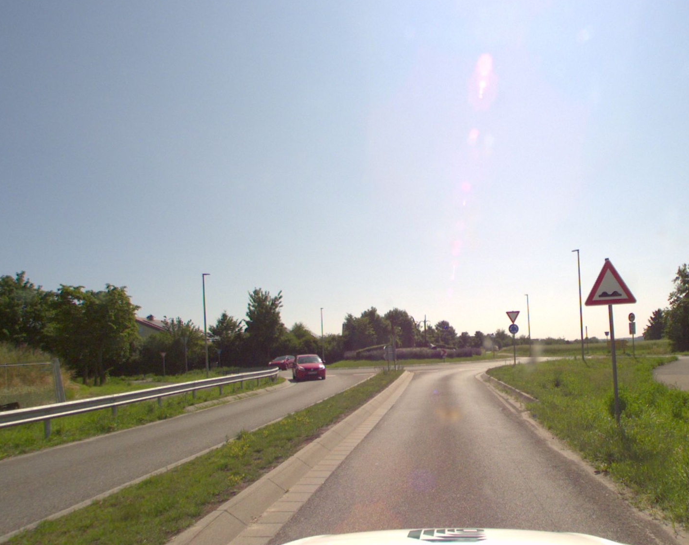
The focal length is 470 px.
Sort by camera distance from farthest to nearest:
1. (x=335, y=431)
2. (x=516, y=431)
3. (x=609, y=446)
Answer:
1. (x=335, y=431)
2. (x=516, y=431)
3. (x=609, y=446)

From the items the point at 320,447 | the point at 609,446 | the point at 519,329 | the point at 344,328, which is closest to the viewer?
the point at 609,446

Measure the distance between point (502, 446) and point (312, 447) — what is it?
249cm

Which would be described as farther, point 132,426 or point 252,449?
point 132,426

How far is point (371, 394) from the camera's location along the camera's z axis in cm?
1290

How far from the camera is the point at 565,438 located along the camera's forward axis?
5938 millimetres

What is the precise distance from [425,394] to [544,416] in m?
6.22

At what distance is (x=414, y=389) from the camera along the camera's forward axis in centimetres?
1624

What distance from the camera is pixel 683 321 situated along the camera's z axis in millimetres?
51203

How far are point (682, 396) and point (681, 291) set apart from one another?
5903cm

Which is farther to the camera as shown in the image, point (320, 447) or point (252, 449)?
point (320, 447)

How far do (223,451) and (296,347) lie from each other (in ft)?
214

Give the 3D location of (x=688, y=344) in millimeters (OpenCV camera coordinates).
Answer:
(42099, 8115, 50058)

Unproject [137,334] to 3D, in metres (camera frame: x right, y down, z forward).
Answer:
(-15.90, 5.13, 41.01)

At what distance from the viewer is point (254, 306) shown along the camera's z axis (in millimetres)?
68503

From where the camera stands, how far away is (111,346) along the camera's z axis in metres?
39.4

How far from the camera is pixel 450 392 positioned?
1423cm

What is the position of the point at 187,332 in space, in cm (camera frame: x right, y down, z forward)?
(-2021, 832, 6775)

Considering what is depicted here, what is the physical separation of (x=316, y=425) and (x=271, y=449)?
1895mm

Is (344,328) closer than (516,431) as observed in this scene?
No

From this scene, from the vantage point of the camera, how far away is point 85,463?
650 cm

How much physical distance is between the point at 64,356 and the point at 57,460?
144 feet

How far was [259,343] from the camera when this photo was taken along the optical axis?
216ft
